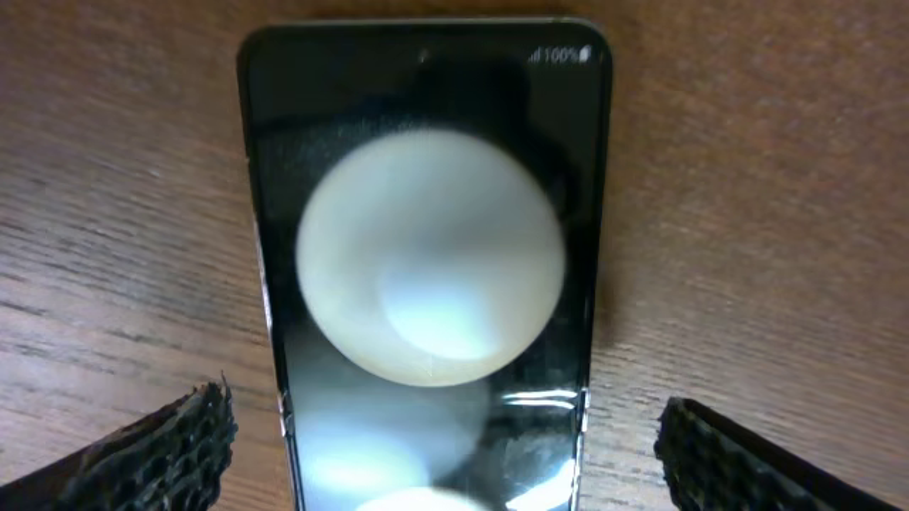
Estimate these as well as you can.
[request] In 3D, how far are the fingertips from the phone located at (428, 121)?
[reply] 6.1 centimeters from the fingertips.
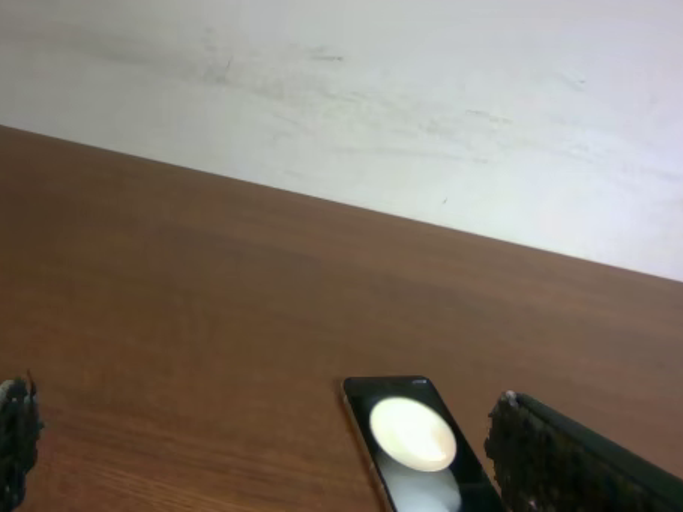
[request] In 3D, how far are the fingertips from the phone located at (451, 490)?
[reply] 24.6 centimeters from the fingertips.
